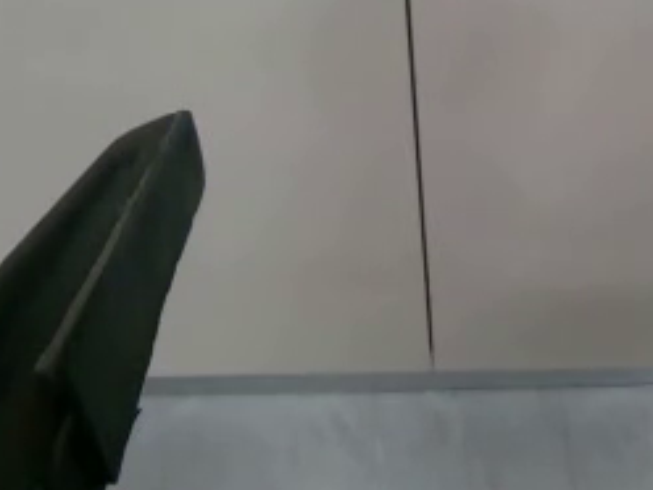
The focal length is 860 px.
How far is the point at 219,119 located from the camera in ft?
1.638

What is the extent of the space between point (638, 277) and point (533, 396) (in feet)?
0.783

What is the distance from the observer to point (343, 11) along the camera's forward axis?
0.437m

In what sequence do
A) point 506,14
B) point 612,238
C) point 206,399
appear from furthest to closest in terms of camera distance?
1. point 206,399
2. point 612,238
3. point 506,14

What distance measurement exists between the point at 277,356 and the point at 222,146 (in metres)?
0.214

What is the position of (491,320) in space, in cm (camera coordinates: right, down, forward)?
(12.0, 5.4, 61.7)

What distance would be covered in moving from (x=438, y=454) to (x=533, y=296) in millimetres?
224

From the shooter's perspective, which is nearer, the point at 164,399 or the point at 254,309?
the point at 254,309

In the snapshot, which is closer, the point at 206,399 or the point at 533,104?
the point at 533,104

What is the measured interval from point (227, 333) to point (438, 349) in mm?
155

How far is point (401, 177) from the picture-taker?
519 millimetres

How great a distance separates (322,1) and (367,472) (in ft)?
1.498

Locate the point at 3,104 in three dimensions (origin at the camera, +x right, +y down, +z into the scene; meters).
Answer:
(-0.177, -0.080, 0.509)

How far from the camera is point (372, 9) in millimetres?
433

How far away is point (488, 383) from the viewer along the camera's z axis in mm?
787

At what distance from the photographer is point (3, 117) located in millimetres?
517

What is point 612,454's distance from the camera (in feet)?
2.406

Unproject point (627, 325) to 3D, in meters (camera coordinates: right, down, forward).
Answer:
(0.221, 0.059, 0.613)

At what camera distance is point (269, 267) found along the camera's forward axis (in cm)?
59.4

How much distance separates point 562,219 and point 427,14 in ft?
0.577

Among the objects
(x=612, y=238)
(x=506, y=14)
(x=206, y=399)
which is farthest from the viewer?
(x=206, y=399)

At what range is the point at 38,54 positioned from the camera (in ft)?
1.574

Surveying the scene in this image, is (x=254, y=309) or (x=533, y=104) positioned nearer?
(x=533, y=104)
